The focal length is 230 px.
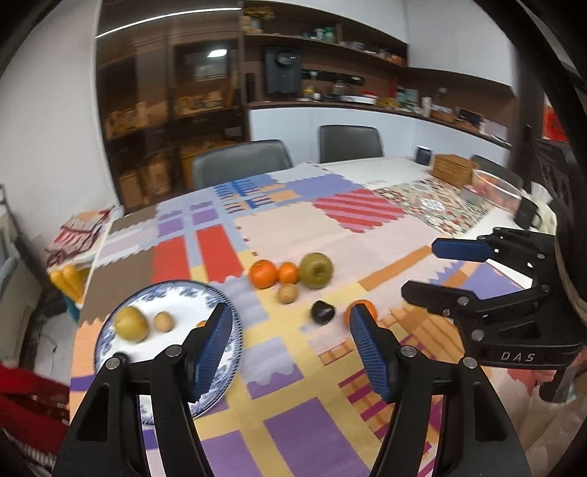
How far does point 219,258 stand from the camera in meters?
0.378

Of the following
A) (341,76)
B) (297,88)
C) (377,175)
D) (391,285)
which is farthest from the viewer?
(341,76)

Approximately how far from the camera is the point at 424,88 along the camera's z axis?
154.1 centimetres

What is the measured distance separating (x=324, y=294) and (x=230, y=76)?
4.279ft

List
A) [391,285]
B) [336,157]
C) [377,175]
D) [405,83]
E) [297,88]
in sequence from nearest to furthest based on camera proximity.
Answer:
[391,285]
[377,175]
[336,157]
[297,88]
[405,83]

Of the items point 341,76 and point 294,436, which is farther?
point 341,76

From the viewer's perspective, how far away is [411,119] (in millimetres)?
1558

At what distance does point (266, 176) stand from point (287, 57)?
1212mm

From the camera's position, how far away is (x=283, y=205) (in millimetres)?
535

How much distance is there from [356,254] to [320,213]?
6.25 inches

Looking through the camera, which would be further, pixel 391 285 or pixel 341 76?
pixel 341 76

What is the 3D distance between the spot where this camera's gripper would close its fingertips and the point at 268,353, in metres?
0.137

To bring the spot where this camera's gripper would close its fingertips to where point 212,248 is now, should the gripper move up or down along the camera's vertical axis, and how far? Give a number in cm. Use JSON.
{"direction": "up", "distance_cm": 3.6}

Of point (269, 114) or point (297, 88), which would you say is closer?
point (269, 114)

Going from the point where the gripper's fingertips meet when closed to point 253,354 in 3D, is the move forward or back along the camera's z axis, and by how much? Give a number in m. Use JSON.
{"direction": "forward", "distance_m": 0.104}

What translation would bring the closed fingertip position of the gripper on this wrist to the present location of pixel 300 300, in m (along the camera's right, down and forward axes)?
(0.013, 0.034, 0.170)

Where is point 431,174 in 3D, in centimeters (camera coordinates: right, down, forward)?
(59.2, -31.5, 77.6)

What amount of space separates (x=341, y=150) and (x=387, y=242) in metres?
0.752

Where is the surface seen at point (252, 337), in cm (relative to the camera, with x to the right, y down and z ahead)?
(-4.7, 10.6, 25.4)

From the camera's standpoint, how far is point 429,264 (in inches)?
13.69

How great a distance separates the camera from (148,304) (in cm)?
28.1

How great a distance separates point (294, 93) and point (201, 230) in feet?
4.870

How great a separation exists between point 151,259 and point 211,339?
379mm

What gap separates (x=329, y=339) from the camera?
0.818ft

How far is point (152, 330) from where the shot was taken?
0.816ft

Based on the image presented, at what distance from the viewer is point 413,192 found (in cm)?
61.6

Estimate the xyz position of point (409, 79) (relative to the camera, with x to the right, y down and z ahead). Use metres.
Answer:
(1.251, -1.793, 1.614)
